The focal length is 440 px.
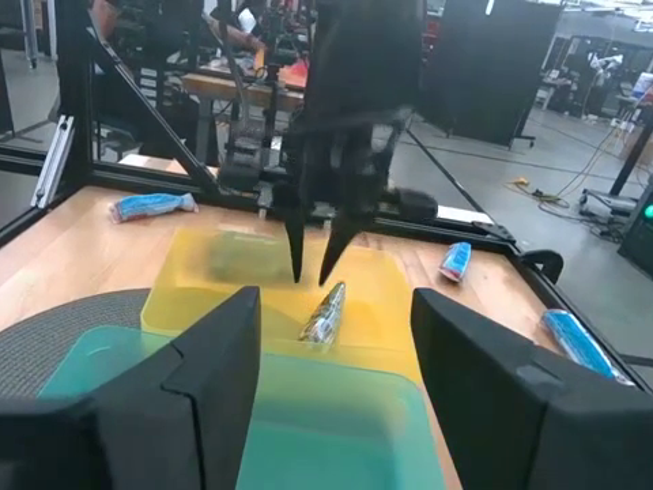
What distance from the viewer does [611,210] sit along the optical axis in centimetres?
381.4

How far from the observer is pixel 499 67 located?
5152mm

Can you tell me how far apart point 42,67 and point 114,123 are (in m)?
4.753

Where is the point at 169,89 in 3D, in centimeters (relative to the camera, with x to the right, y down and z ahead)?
(-71.3, -70.6, 192.2)

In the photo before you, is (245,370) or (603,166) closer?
(245,370)

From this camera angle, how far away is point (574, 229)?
3.619 metres

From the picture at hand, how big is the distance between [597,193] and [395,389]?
14.365 ft

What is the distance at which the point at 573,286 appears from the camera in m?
2.714

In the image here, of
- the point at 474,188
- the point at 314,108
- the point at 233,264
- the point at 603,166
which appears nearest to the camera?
the point at 314,108

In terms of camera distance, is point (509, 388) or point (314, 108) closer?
point (509, 388)

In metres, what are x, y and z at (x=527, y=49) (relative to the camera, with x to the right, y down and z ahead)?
(2.240, -2.192, 5.022)

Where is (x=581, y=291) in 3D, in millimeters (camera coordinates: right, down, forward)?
(1498, 276, 2682)

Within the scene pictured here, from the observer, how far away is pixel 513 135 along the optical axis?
541.4 cm

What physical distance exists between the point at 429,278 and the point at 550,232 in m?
3.254

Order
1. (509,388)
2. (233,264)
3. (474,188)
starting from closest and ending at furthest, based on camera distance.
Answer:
1. (509,388)
2. (233,264)
3. (474,188)

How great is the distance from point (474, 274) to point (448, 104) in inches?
206.31

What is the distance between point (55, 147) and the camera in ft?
2.067

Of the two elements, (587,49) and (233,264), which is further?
(587,49)

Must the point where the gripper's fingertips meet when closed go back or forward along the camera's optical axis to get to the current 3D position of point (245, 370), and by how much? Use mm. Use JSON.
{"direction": "back", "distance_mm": 23}

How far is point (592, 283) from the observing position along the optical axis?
9.203 feet

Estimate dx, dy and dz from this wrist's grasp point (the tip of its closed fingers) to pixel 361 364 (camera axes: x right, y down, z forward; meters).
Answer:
(0.025, 0.079, 0.249)

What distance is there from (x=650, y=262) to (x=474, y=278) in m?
3.142

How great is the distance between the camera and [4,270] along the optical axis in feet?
1.513

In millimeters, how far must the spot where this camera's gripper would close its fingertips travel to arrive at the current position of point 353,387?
257

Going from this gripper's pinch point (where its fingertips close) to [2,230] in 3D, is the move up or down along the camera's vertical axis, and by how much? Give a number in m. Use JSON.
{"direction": "up", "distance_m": 0.035}

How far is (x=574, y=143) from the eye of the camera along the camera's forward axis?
216.64 inches

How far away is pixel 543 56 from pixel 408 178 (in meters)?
2.574
